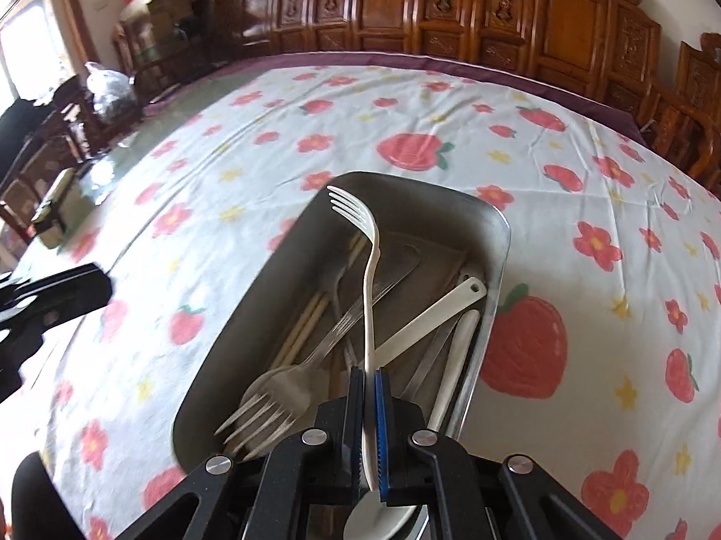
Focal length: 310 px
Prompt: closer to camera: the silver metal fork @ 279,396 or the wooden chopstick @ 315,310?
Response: The silver metal fork.

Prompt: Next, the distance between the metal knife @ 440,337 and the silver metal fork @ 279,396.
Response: Approximately 102 mm.

